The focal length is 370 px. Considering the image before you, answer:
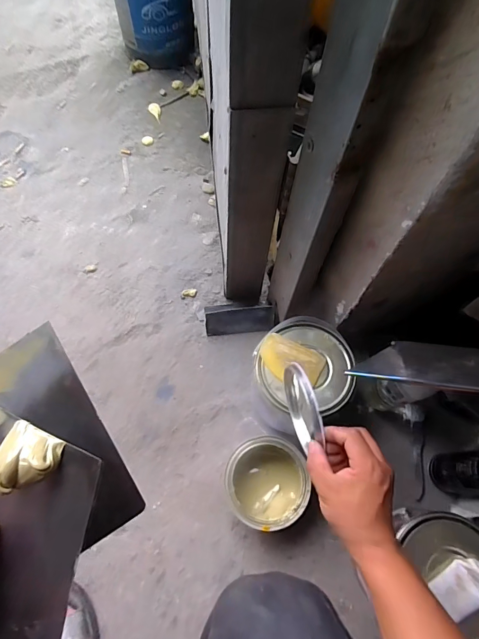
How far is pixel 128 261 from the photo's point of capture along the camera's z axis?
88.5cm

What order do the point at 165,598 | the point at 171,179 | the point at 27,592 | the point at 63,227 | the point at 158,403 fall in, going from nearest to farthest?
the point at 27,592 < the point at 165,598 < the point at 158,403 < the point at 63,227 < the point at 171,179

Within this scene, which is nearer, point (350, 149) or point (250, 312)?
point (350, 149)

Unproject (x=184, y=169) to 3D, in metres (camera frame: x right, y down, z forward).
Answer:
(-0.168, -0.461, 1.140)

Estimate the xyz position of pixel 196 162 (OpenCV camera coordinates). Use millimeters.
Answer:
(-138, -506, 1192)

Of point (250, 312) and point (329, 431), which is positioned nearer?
point (329, 431)

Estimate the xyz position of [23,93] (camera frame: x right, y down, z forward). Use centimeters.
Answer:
(-78.0, -81.9, 134.1)

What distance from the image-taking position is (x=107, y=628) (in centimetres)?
57.1

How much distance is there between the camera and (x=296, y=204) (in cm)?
51.7

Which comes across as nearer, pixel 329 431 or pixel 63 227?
pixel 329 431

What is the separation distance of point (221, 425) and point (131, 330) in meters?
0.272

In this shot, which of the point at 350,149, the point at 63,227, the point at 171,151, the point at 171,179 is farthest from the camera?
the point at 171,151

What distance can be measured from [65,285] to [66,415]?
2.277 feet

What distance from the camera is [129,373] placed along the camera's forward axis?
2.426ft

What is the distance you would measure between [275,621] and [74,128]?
1424mm

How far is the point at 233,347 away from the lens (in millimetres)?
770

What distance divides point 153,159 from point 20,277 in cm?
56.5

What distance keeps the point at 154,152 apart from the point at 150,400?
0.880 meters

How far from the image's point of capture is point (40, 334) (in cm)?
24.2

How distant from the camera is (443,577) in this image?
1.502 feet

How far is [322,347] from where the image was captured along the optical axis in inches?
23.15

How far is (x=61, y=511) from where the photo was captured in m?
0.195

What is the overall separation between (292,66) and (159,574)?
0.732 m
